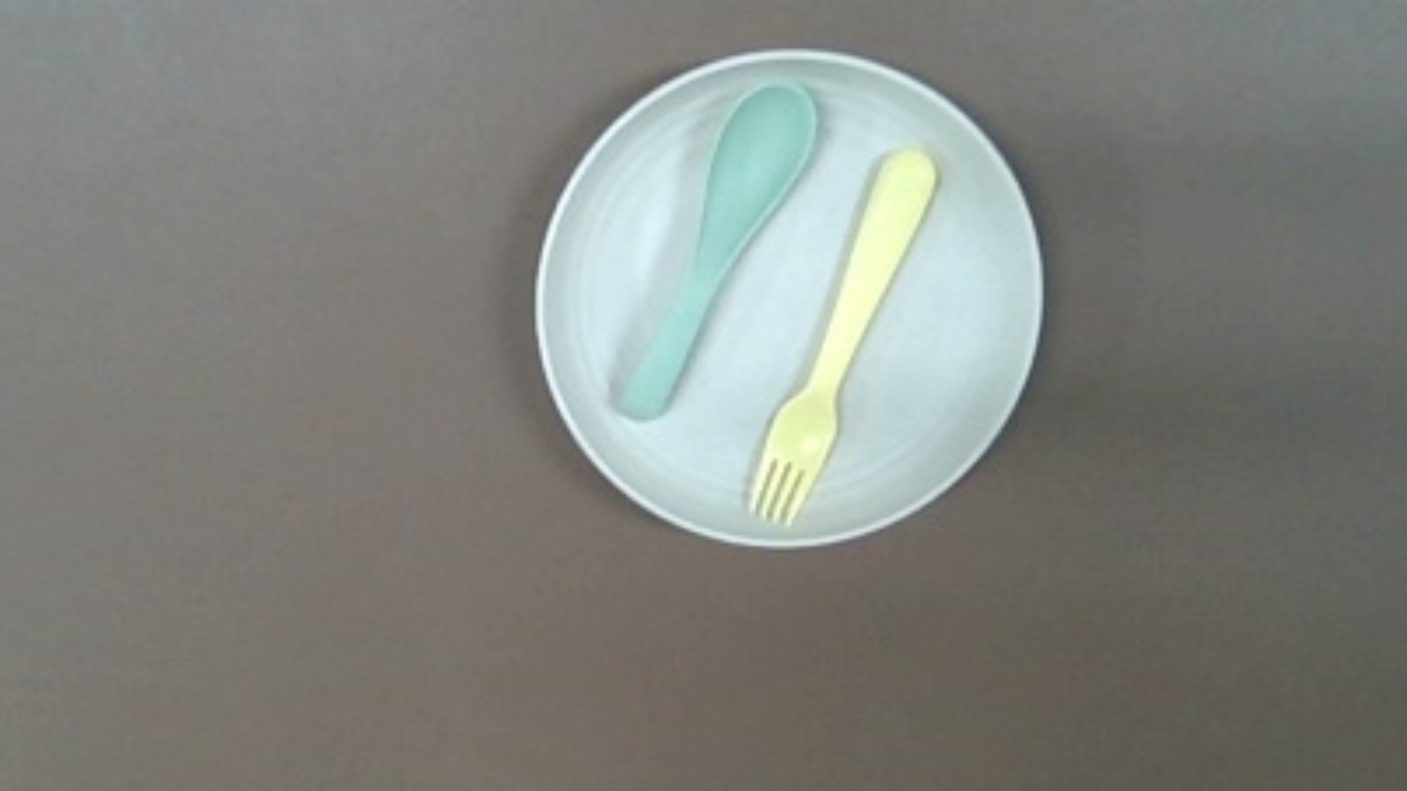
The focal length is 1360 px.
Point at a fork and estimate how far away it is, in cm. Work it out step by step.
Pixel: (806, 425)
Endpoints: (768, 520), (916, 150)
Apparent size = √((916 - 768)² + (520 - 150)²) = 399 px
Real size ≈ 16.2 cm
Distance = focal length × real size / apparent size = 1360 × 16.2 / 399 = 55.2 cm
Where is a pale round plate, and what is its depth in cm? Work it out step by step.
Pixel: (939, 376)
Endpoints: (537, 299), (1041, 299)
Apparent size = 1041 - 537 = 504 px
Real size ≈ 20.0 cm
Distance = focal length × real size / apparent size = 1360 × 20.0 / 504 = 54.0 cm
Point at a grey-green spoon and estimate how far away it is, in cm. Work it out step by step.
Pixel: (768, 138)
Endpoints: (628, 415), (793, 86)
Apparent size = √((793 - 628)² + (415 - 86)²) = 368 px
Real size ≈ 14.7 cm
Distance = focal length × real size / apparent size = 1360 × 14.7 / 368 = 54.3 cm
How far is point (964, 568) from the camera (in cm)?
58.7
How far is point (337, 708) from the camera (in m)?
0.608
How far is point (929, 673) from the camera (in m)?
0.599
